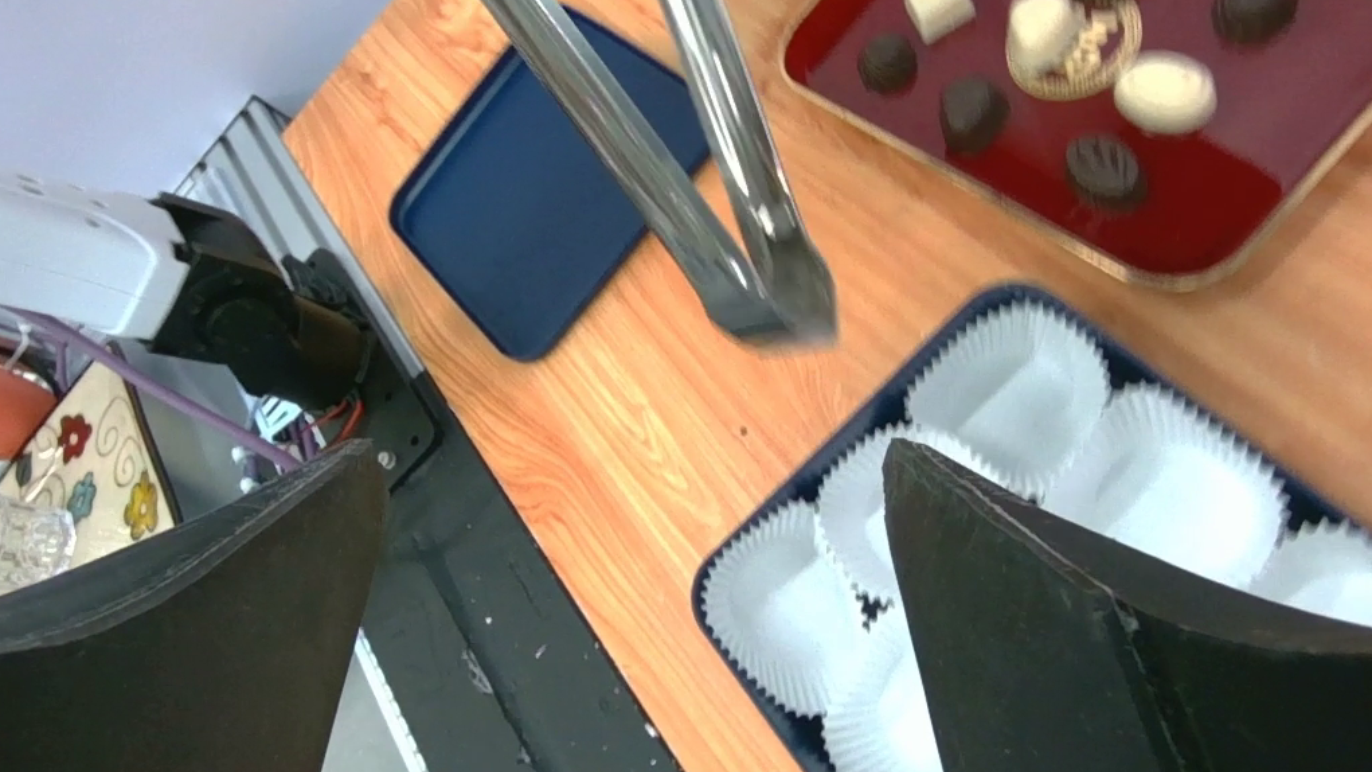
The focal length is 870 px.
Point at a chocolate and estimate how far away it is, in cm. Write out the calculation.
Pixel: (1106, 170)
Edges: (1102, 134), (1109, 208)
Apparent size = √((1109 - 1102)² + (208 - 134)²) = 74 px
True size ≈ 3.1 cm
Depth = focal length × true size / apparent size = 870 × 3.1 / 74 = 36.4 cm
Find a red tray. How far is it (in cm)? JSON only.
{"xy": [1339, 113], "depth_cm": 32.9}
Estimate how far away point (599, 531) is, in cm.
44.3
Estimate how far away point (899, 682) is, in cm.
33.2
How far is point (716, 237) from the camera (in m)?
0.185
